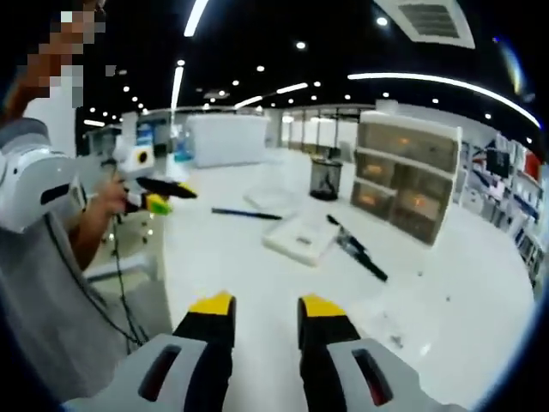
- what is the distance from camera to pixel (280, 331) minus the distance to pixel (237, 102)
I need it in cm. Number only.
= -490.4
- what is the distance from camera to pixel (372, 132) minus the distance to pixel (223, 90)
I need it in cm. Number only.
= -424.4
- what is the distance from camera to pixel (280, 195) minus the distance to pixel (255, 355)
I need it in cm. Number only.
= 32.6
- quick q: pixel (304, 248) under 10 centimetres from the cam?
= No
